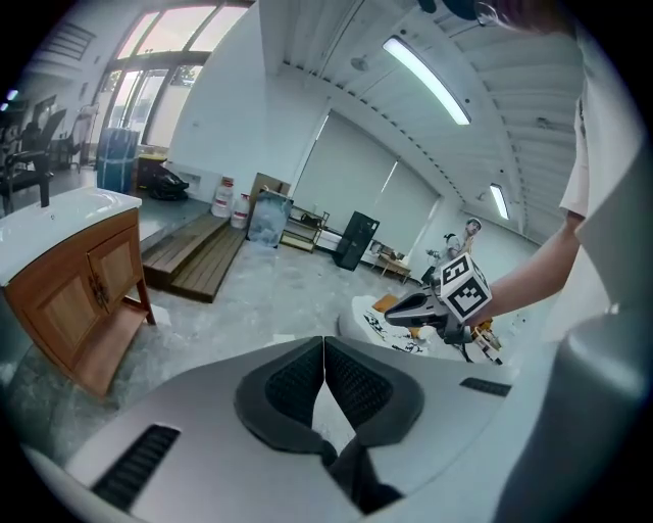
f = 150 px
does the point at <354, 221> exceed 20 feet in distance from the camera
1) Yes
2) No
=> 2) No
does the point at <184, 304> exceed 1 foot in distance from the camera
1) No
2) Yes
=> 2) Yes
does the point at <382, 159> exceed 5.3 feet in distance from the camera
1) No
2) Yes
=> 2) Yes
